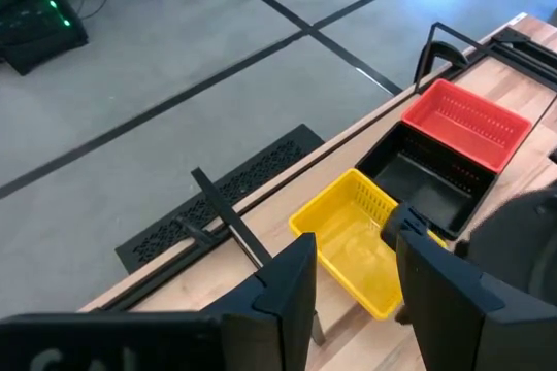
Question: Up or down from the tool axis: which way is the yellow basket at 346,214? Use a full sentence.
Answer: To aim directly at the yellow basket at 346,214, the end effector must shift, in its own frame, down.

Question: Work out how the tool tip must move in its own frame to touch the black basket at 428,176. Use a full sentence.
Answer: The TCP reaches the black basket at 428,176 after a tool-frame translation of 14.6 cm right, 10.1 cm down and 38.7 cm forward.

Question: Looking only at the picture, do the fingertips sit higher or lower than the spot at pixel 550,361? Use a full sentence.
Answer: The fingertips are higher in the picture.

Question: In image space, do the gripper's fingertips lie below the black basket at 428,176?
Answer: Yes.

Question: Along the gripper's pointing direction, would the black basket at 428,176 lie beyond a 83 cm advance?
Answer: No.

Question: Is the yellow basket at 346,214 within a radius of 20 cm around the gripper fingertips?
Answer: No.

